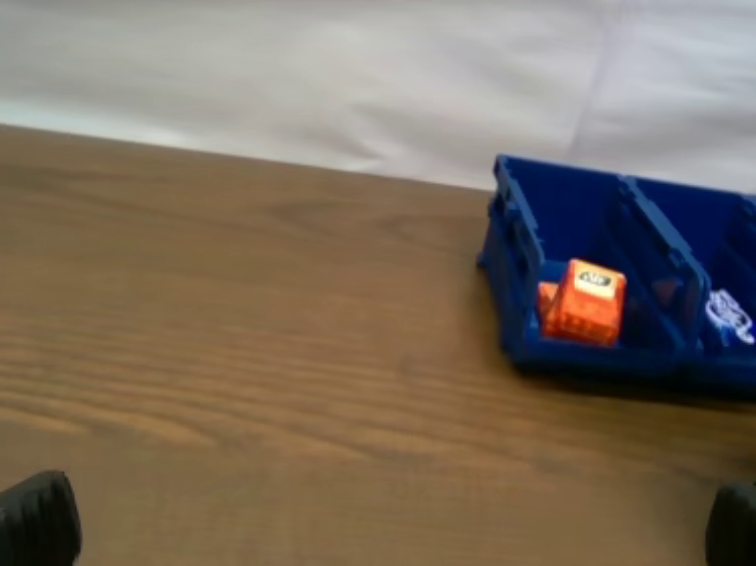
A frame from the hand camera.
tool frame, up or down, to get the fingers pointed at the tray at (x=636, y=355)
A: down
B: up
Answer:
A: down
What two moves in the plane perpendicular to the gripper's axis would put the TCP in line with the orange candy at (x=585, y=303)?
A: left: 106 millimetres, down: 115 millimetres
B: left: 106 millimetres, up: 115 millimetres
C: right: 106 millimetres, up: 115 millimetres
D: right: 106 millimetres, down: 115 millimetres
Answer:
D: right: 106 millimetres, down: 115 millimetres
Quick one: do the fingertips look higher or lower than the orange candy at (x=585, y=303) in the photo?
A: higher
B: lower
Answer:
B: lower
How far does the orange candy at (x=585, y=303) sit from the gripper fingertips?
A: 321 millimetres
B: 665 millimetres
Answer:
A: 321 millimetres
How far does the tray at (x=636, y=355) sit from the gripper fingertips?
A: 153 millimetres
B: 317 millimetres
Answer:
B: 317 millimetres
